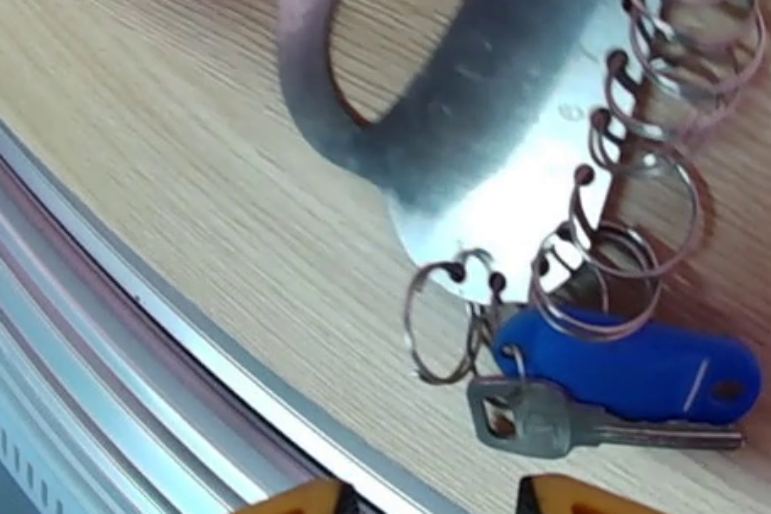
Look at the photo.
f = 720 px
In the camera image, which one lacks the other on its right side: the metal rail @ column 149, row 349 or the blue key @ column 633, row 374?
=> The blue key.
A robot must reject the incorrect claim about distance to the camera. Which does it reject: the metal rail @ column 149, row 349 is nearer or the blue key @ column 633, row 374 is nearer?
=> The metal rail is nearer.
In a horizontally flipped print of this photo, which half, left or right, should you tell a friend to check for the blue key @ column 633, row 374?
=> Left.
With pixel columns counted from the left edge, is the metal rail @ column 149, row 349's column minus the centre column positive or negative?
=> Negative.
